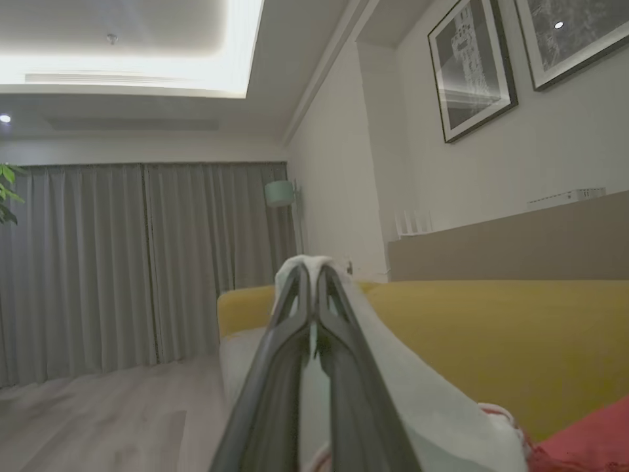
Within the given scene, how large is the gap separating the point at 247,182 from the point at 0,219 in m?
2.133

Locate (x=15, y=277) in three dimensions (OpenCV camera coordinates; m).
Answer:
(-2.801, 0.387, 2.842)

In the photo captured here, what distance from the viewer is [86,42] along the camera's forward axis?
2.199 metres

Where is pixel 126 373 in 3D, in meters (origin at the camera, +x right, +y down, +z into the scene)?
(-1.684, 1.238, 2.753)

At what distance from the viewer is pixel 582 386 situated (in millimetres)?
587

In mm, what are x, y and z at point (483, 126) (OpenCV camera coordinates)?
(778, -505, 1483)

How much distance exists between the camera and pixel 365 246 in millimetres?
2070

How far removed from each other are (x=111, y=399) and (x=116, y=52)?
253.0cm

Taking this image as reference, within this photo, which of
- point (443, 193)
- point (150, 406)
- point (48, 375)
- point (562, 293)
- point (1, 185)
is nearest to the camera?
point (562, 293)

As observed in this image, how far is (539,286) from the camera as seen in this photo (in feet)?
2.666

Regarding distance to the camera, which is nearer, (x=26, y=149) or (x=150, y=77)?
(x=150, y=77)

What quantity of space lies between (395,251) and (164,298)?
249.3 cm

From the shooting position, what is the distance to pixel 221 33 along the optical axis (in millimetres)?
2259

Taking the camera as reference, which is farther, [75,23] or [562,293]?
[75,23]

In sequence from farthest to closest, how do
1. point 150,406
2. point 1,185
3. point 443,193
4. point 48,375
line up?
point 48,375
point 1,185
point 150,406
point 443,193

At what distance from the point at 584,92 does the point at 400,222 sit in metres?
0.952

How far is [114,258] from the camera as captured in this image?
310.7cm

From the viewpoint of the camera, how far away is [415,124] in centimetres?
193.6

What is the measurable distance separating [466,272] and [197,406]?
1.728 m

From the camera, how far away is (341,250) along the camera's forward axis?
2455mm

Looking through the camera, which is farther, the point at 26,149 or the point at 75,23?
the point at 26,149

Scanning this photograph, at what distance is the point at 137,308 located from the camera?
310.8 centimetres

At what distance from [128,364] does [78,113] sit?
95.08 inches
